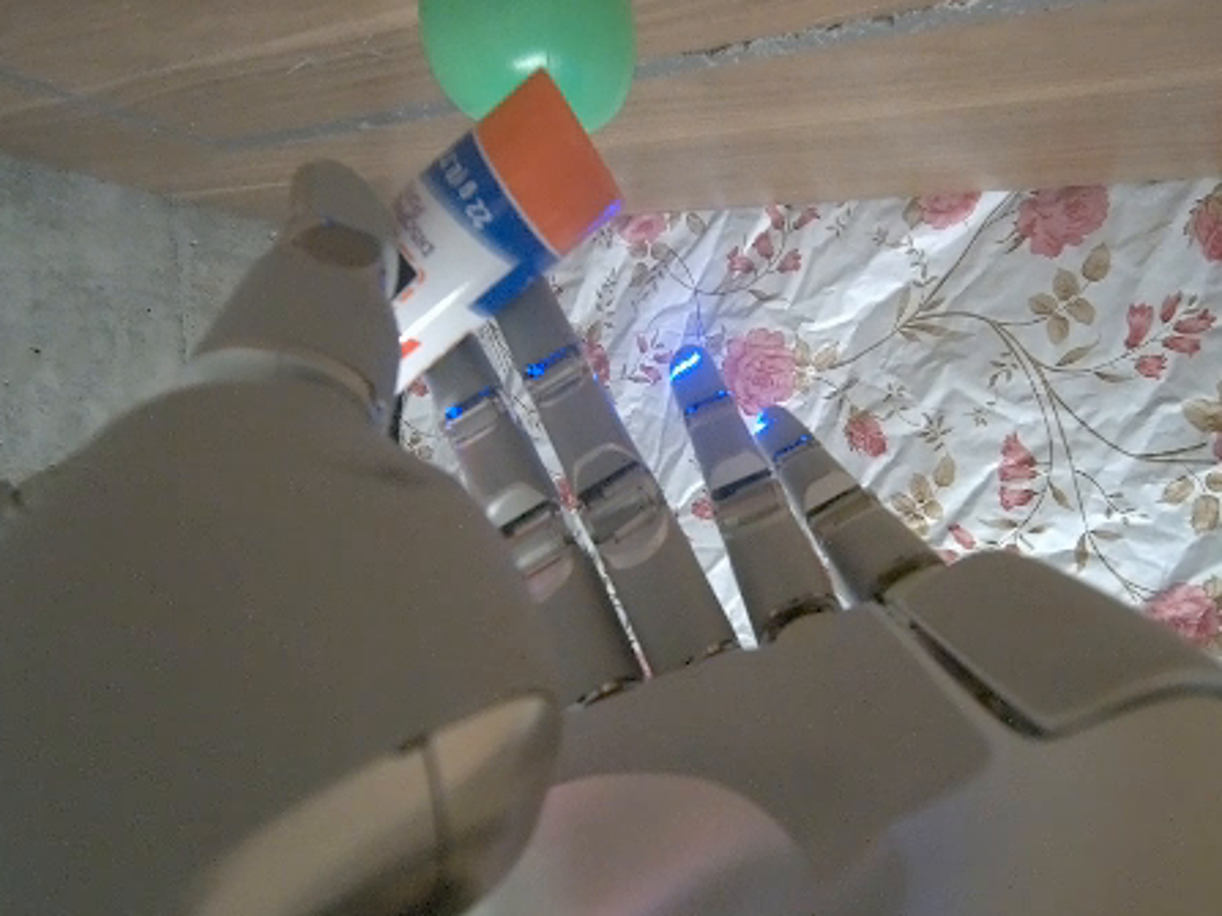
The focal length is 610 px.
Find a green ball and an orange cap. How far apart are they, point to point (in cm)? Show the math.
Green ball: at (498, 34), depth ~ 18.1 cm
Orange cap: at (523, 132), depth ~ 10.5 cm
Gap in the image plane ~ 7.4 cm
Depth gap = 18.1 - 10.5 = 7.6 cm
Straight-line distance = sqrt(gap in the image plane**2 + depth gap**2) = sqrt(7.4**2 + 7.6**2) = 10.6 cm
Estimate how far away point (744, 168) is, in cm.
46.8
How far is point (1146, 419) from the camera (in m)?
0.456
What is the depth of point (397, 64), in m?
0.333
